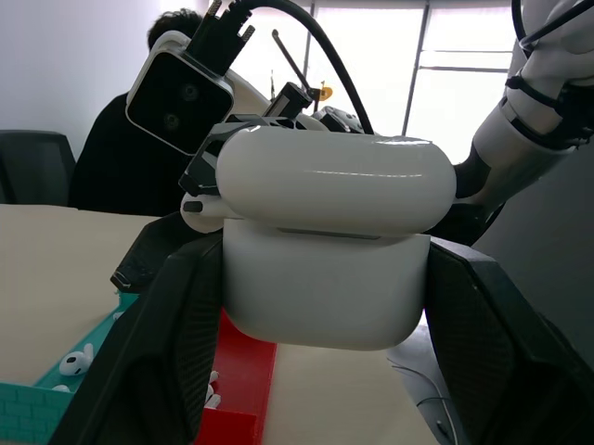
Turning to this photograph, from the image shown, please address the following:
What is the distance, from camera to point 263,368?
31.7 centimetres

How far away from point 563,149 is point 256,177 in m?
0.288

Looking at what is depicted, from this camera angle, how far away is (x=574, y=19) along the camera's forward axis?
23.2 centimetres

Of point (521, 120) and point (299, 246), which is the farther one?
point (521, 120)

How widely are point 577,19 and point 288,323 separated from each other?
0.278 meters

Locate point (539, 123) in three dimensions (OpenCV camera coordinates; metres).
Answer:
(0.179, -0.074, 0.266)

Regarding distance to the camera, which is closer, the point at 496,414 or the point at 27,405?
the point at 496,414

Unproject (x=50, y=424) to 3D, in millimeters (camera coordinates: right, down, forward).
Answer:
(-144, 117, 211)

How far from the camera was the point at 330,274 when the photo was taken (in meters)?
0.084

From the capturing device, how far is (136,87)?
0.176 metres

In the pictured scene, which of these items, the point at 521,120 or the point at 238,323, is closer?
the point at 238,323

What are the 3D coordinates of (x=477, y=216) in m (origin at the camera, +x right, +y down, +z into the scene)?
(0.157, -0.007, 0.315)

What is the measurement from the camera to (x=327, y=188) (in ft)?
0.246

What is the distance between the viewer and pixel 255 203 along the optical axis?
0.078m

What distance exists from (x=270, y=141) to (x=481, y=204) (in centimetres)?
28.9

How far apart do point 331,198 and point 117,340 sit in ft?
0.155

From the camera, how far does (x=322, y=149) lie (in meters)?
0.077

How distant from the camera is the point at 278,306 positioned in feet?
0.283

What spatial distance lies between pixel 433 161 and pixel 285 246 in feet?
0.123

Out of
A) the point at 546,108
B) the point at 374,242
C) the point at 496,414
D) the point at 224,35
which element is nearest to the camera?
the point at 496,414

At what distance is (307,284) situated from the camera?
85 millimetres

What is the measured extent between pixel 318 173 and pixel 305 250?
0.75 inches

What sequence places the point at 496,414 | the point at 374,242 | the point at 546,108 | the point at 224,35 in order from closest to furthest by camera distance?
1. the point at 496,414
2. the point at 374,242
3. the point at 224,35
4. the point at 546,108
